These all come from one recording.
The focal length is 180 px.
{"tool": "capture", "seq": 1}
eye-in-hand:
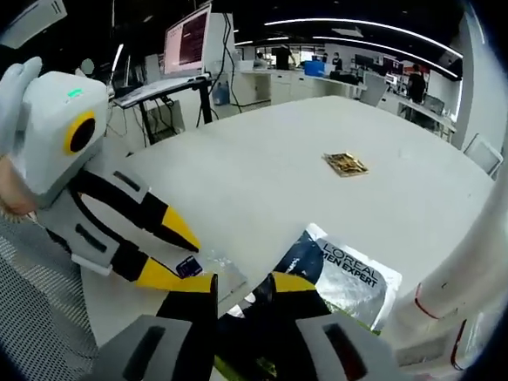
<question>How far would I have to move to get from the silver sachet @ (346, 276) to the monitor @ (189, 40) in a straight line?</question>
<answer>27.2 inches</answer>
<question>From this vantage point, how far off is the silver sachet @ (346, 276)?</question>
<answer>5.4 inches</answer>
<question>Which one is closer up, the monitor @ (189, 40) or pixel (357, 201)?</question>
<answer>pixel (357, 201)</answer>
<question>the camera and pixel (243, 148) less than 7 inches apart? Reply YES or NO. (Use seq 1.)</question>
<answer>NO</answer>
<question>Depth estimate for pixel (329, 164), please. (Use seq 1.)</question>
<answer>11.4 inches</answer>
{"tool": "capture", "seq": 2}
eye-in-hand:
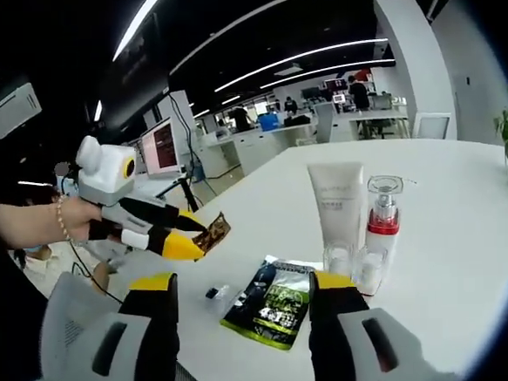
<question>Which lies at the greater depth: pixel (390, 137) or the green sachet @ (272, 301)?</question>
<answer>pixel (390, 137)</answer>
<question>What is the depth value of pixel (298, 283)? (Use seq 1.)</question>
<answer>3.6 inches</answer>
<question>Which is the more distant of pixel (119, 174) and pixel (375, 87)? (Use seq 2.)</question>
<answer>pixel (375, 87)</answer>
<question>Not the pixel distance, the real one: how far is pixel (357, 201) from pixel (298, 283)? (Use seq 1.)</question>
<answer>6.7 inches</answer>
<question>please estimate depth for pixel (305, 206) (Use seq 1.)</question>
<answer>8.4 inches</answer>
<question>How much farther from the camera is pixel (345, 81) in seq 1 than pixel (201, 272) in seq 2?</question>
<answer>60.4 inches</answer>
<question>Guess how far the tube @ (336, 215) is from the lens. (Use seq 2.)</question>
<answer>7.4 inches</answer>
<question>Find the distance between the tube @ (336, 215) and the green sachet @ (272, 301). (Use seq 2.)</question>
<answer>6.4 inches</answer>
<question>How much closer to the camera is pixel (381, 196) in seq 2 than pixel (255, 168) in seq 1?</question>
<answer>5.3 inches</answer>
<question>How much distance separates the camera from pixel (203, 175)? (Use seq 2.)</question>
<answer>156.2 inches</answer>
